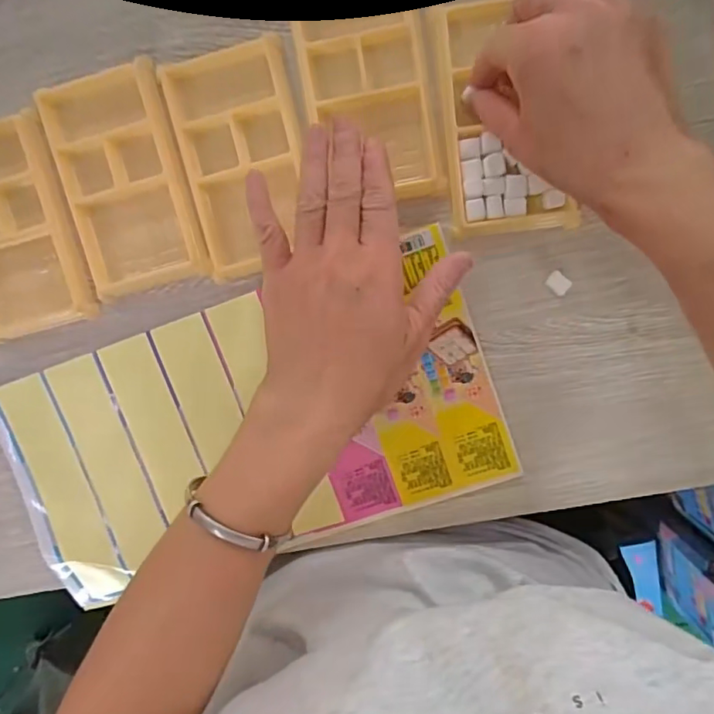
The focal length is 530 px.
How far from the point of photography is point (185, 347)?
0.36 meters

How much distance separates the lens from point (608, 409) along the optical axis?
1.144 feet

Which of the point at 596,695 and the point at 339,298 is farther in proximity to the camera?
the point at 339,298

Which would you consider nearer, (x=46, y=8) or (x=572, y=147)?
(x=572, y=147)

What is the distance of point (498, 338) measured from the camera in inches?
13.64

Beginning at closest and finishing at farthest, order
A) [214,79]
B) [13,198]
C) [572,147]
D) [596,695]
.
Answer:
[596,695] < [572,147] < [214,79] < [13,198]

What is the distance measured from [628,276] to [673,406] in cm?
9.0

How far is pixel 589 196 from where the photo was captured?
25.7 cm

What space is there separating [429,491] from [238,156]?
0.25 metres

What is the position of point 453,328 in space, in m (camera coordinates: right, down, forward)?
(0.062, -0.018, 0.345)

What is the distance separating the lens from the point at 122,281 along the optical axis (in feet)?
1.18

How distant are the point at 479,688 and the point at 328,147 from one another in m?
0.27

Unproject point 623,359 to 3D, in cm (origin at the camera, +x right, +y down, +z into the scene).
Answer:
(17.2, 0.2, 34.5)

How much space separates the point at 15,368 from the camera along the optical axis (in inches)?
14.46

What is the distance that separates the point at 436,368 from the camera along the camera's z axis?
1.149 feet

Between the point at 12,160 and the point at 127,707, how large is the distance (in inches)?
13.87

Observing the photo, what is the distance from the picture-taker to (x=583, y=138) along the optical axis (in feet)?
0.81

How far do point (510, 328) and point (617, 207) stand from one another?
0.358ft

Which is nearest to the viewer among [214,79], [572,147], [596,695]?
[596,695]

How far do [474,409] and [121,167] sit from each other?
0.28 metres

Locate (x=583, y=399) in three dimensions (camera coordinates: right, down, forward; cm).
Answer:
(14.8, 2.8, 34.9)

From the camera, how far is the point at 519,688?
7.95 inches
